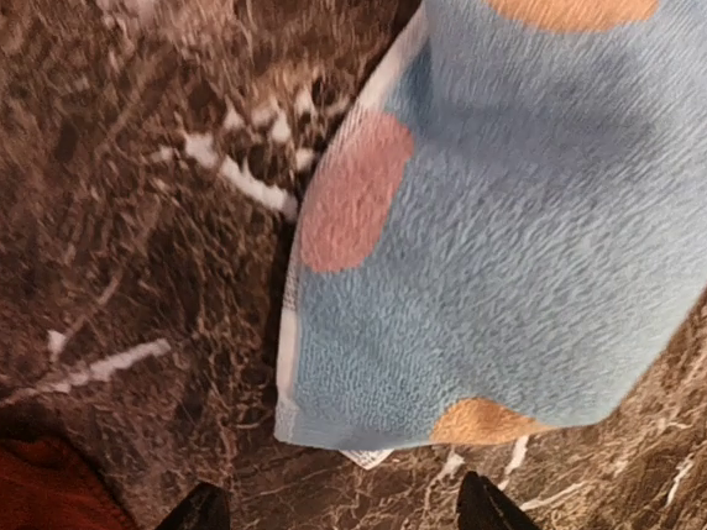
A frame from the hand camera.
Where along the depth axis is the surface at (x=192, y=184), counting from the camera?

Seen from the camera, the surface at (x=192, y=184) lies at a depth of 11.0 cm.

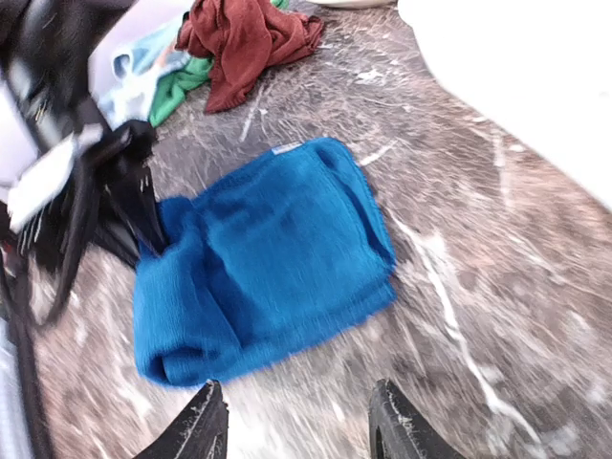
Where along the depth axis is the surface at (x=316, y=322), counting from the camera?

Seen from the camera, the surface at (x=316, y=322) lies at a depth of 19.0 cm.

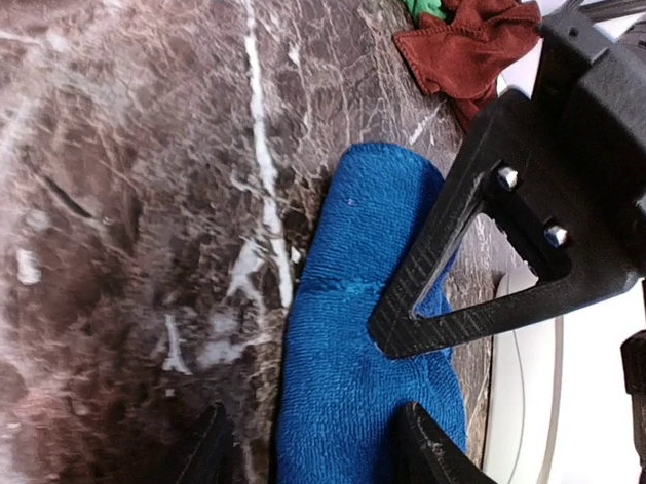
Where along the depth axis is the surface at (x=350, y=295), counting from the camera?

Seen from the camera, the surface at (x=350, y=295) lies at a depth of 11.1 cm.

